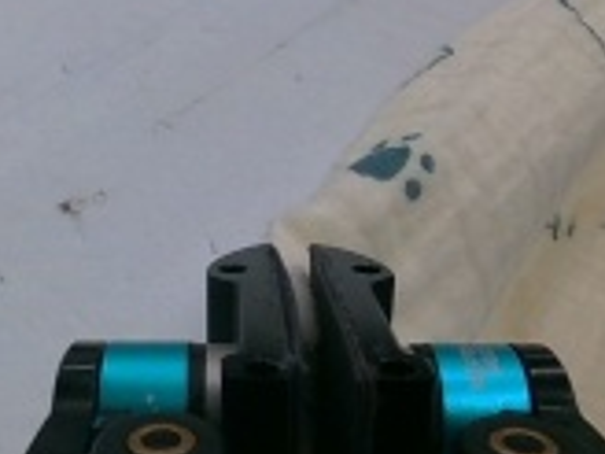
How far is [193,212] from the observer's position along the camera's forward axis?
208 millimetres

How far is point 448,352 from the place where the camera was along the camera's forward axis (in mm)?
84

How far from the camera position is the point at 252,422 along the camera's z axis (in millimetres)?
77

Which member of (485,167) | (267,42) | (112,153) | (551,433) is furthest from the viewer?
(267,42)

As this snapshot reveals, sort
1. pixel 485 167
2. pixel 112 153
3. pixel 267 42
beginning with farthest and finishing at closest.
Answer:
1. pixel 267 42
2. pixel 112 153
3. pixel 485 167

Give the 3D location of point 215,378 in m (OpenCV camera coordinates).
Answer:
(-0.009, 0.016, 0.081)

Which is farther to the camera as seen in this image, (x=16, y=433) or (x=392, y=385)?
(x=16, y=433)

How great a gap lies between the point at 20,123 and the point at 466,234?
0.140 m

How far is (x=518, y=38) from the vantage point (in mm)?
179

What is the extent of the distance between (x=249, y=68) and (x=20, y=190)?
0.276 ft

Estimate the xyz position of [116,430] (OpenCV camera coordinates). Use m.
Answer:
(-0.016, 0.018, 0.068)

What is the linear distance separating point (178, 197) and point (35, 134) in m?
0.047

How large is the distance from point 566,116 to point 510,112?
18mm

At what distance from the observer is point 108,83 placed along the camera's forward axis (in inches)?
9.44

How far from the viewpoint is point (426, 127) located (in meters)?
0.146

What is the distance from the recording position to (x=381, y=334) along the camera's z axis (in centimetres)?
8.4

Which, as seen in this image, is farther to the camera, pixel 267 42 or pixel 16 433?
pixel 267 42

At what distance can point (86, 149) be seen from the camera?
21.9 centimetres

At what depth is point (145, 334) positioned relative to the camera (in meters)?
0.179

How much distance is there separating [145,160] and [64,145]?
2.3 cm

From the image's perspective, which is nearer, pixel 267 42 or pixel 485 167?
pixel 485 167

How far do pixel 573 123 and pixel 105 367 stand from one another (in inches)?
4.85

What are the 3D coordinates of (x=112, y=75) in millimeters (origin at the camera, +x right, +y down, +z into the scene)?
(-58, -46, 242)
